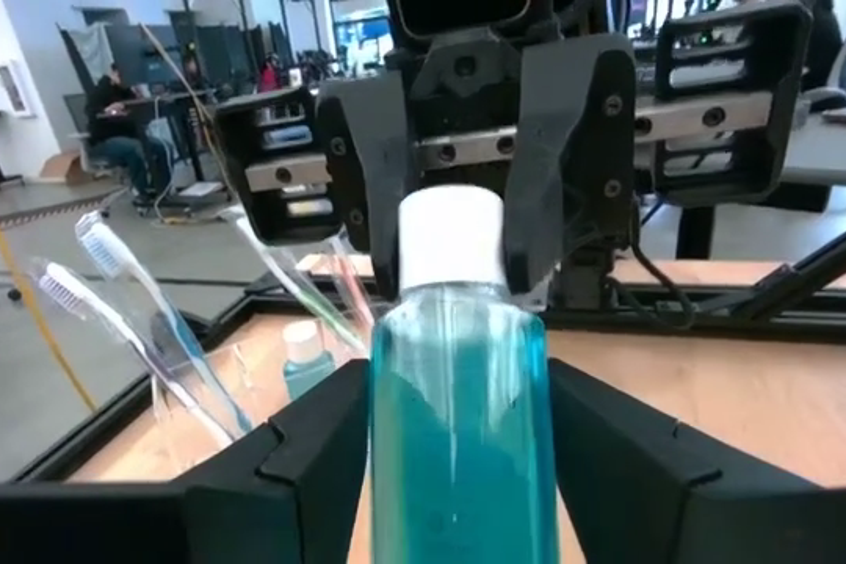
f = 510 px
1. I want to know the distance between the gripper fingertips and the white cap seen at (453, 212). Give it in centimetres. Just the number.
3.5
